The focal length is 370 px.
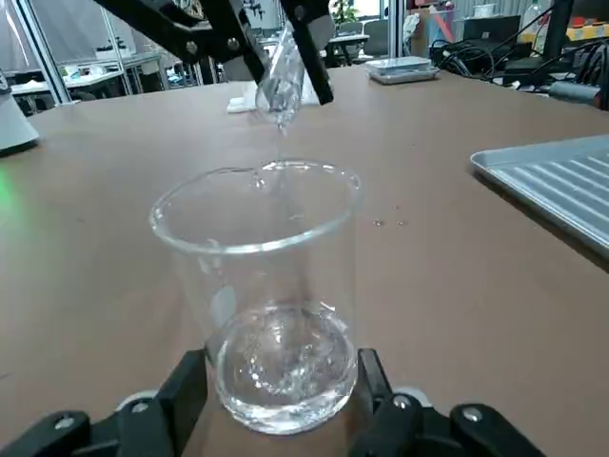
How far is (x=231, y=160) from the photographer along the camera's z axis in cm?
50.8

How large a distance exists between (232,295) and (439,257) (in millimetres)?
160

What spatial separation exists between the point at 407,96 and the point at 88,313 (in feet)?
2.321

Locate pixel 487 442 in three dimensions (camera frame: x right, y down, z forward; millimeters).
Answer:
(43, 50, 87)

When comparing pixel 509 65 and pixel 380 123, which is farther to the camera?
pixel 509 65

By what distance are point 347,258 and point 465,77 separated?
82.4 cm

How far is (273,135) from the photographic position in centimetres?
59.7

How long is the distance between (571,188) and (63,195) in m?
0.551

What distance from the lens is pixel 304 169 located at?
0.579ft

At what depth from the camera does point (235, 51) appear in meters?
0.226

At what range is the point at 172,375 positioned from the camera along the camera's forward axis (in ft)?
0.404

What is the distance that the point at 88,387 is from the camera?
0.625 ft

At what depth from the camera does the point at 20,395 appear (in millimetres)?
191

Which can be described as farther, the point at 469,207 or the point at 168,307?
the point at 469,207

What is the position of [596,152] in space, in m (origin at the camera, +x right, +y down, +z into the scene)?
(0.306, -0.081, 0.385)

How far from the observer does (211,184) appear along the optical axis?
0.163 metres

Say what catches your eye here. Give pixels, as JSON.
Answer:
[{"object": "clear glass beaker", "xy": [270, 285]}]

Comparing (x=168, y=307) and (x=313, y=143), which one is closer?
(x=168, y=307)
